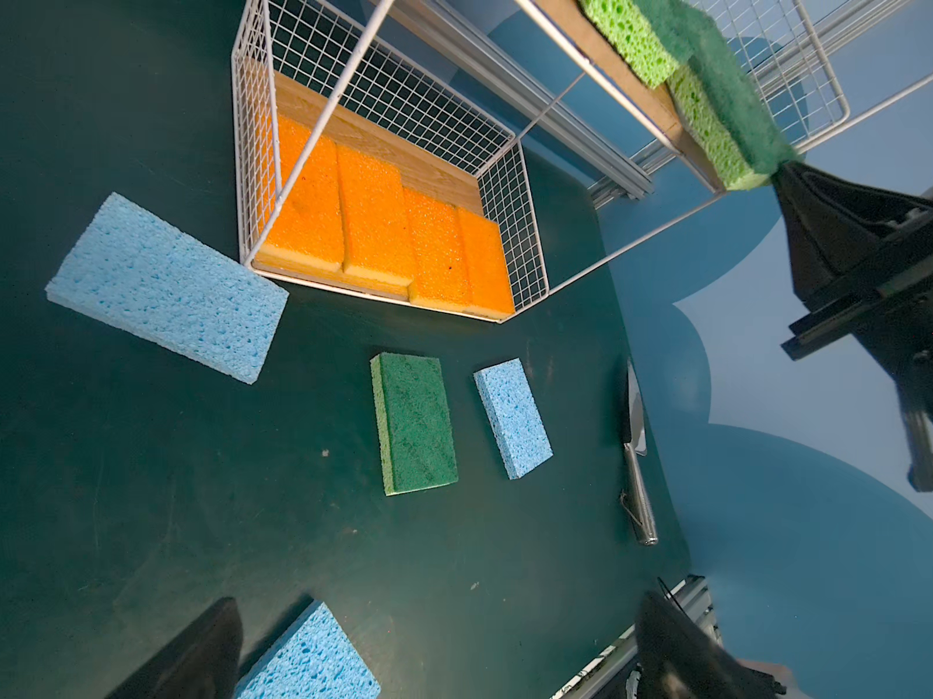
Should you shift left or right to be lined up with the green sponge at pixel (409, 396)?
left

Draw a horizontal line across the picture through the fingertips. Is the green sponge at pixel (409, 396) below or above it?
above

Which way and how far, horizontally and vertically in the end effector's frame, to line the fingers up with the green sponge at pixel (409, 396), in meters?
left by 0.028 meters, down by 0.087 meters

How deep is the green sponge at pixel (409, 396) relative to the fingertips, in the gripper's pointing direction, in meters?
roughly 0.239 meters

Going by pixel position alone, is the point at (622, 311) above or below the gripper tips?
above

